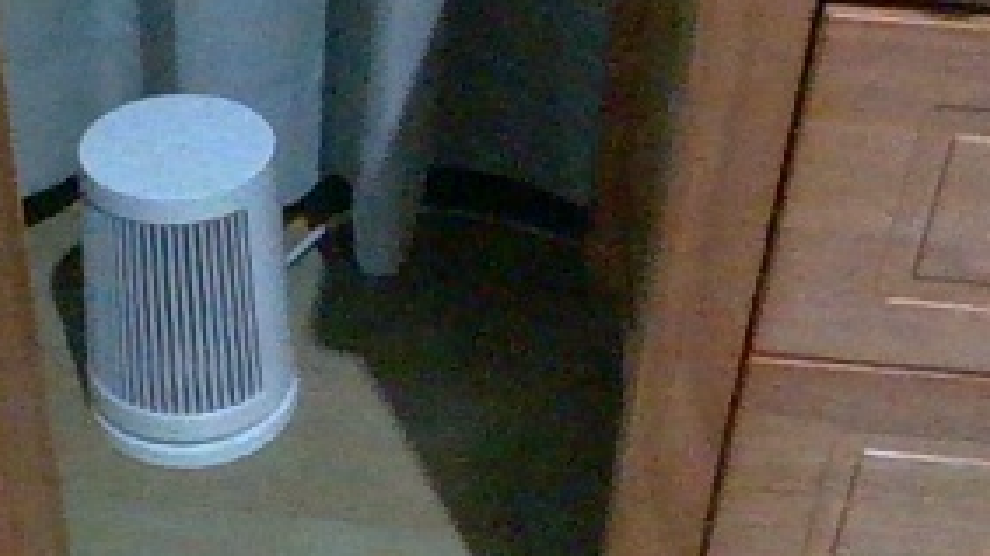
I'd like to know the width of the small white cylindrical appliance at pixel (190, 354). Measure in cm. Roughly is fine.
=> Best guess: 12 centimetres.
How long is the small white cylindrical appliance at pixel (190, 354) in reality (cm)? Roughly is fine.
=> Approximately 22 centimetres.
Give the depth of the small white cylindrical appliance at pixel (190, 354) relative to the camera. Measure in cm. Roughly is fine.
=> Approximately 81 centimetres.
